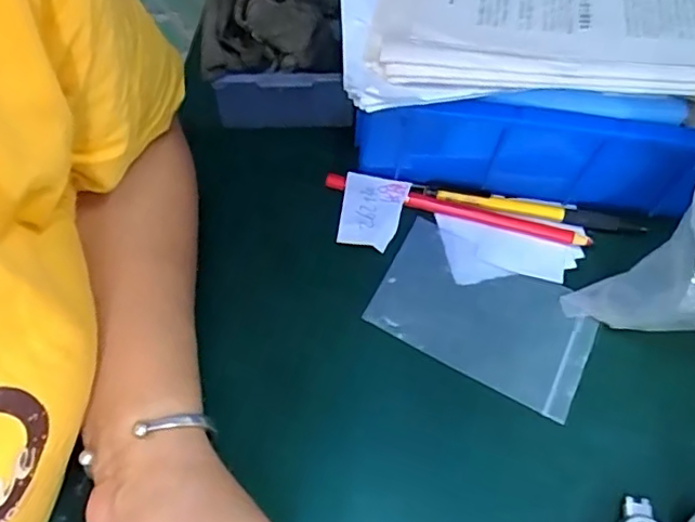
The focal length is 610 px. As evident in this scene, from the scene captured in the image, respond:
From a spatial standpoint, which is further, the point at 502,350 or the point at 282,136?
the point at 282,136

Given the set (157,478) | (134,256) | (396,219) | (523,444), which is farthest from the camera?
(396,219)

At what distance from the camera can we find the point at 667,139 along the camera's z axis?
12.88 inches

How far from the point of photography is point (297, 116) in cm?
40.7

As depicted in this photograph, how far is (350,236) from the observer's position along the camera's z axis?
0.37m

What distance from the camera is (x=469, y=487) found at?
31.4cm

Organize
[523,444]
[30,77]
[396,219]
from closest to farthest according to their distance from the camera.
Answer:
[30,77] < [523,444] < [396,219]

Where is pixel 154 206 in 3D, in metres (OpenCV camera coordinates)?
(-0.097, -0.028, 0.307)

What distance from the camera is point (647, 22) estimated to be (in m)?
0.32

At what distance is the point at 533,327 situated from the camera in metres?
0.36

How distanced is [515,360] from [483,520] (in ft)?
0.29

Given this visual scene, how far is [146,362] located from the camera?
10.73 inches

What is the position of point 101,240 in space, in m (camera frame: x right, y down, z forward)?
(-0.115, -0.009, 0.285)

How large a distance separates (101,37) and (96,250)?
0.10 meters

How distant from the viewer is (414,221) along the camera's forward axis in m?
0.38

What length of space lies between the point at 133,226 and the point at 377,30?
16.8cm

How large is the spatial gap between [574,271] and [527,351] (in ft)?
0.21

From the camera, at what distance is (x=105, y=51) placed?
225 millimetres

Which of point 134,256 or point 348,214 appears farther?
point 348,214

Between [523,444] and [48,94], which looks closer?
[48,94]

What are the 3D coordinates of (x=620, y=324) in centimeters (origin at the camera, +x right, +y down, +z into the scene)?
(15.5, 3.6, 34.6)

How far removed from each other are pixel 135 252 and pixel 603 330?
262 mm

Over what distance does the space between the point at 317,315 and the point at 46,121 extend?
0.626ft
